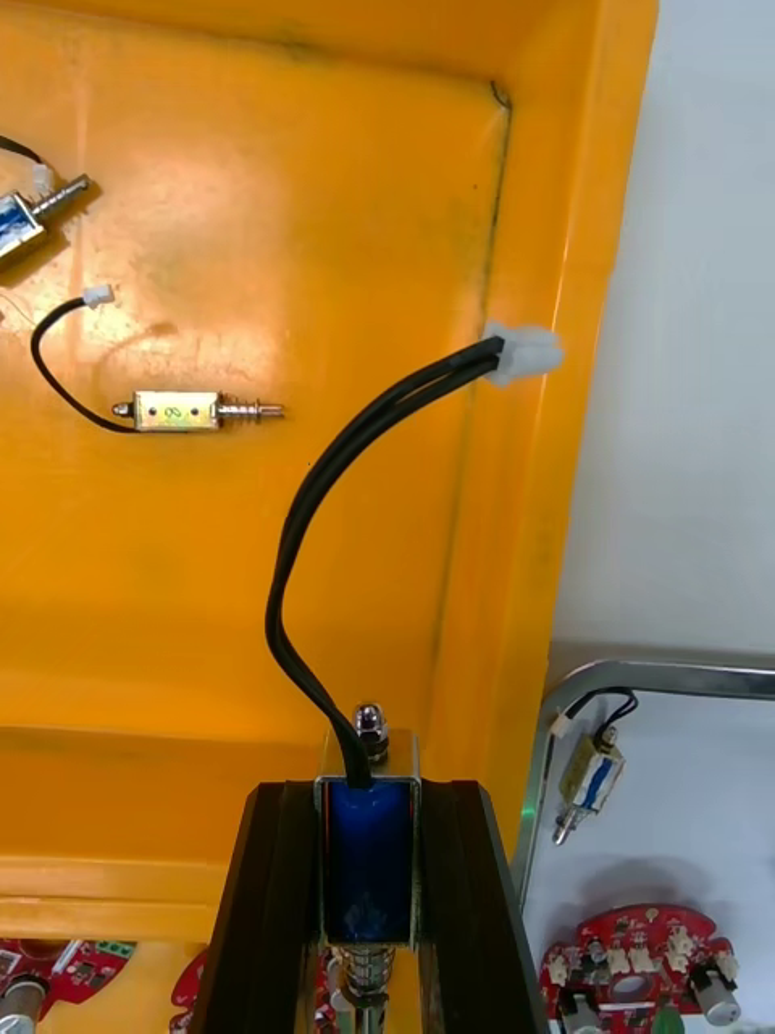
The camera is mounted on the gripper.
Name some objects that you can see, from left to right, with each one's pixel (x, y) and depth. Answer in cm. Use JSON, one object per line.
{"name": "red circuit board", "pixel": [73, 971], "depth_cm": 27.4}
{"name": "orange plastic bin", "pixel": [305, 205], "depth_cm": 23.4}
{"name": "red circuit board", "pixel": [619, 957], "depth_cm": 28.4}

